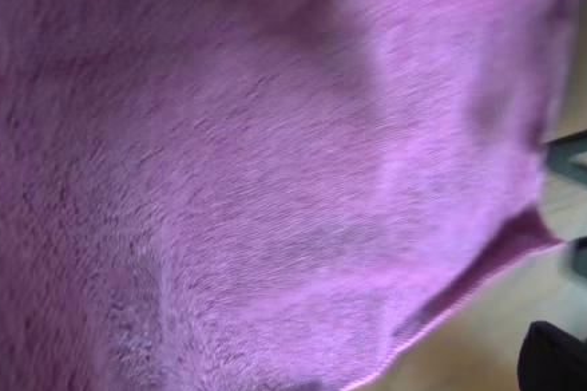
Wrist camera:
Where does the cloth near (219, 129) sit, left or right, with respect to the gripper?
Left

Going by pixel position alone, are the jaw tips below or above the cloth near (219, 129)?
Below

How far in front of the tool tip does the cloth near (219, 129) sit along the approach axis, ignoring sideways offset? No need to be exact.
4 centimeters

